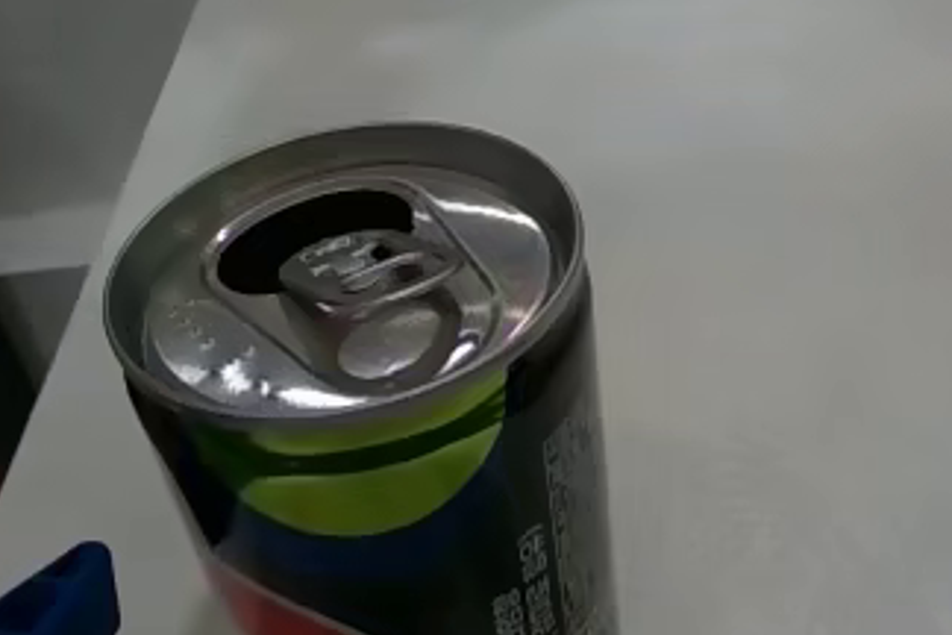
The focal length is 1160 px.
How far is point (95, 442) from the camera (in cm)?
24.9
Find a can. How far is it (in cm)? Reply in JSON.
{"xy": [380, 415], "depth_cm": 10.6}
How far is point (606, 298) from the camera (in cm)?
27.3
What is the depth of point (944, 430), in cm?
23.2
